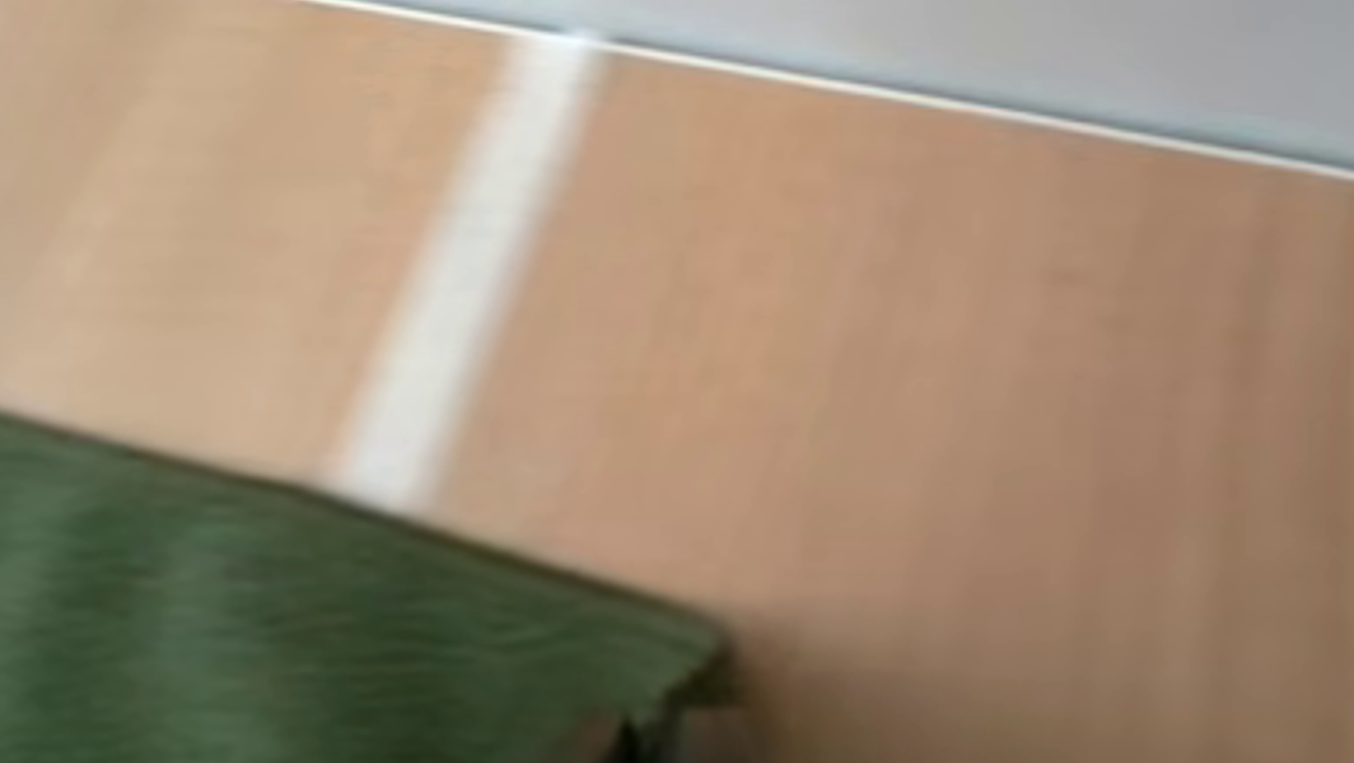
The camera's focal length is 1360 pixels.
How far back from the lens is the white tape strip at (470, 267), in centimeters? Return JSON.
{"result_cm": 17.0}
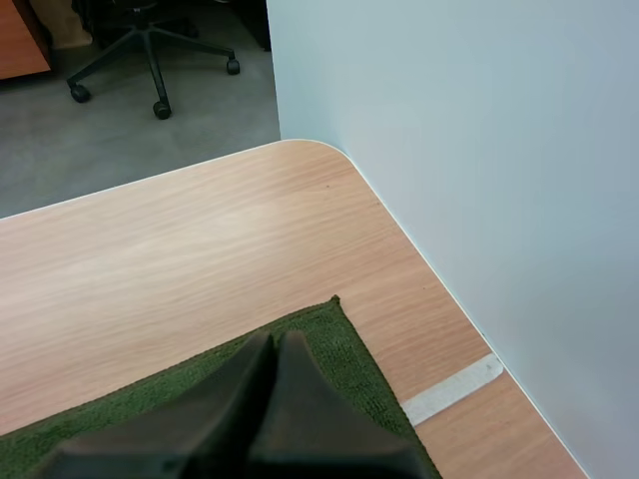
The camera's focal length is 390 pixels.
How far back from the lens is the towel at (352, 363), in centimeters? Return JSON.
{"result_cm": 20.2}
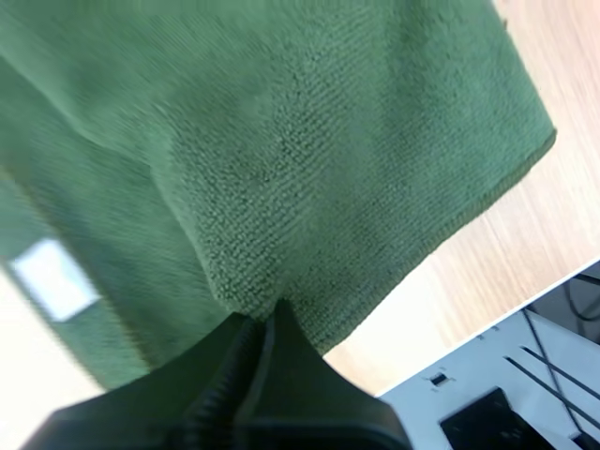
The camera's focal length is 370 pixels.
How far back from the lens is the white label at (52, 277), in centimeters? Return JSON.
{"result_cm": 17.2}
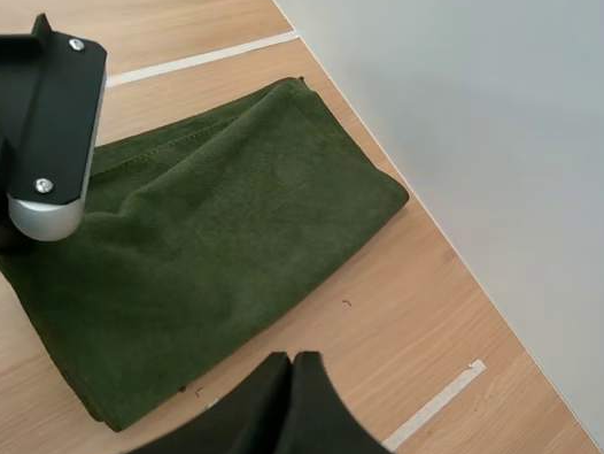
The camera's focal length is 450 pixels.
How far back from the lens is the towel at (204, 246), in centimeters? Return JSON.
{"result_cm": 39.6}
